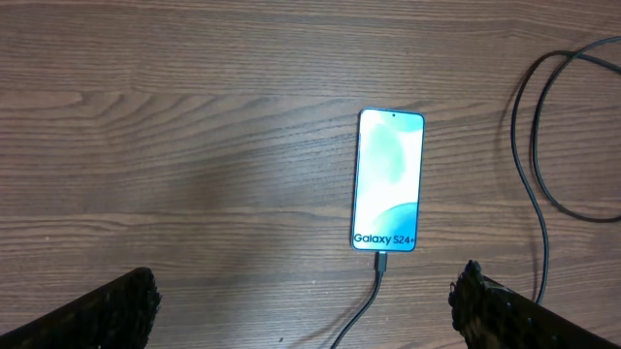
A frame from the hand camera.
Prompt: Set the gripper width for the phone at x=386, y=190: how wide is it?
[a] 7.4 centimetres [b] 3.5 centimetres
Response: a

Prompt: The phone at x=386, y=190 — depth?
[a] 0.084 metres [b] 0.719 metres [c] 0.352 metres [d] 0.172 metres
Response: c

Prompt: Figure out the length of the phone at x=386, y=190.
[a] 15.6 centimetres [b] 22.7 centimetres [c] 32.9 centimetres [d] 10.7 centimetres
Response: a

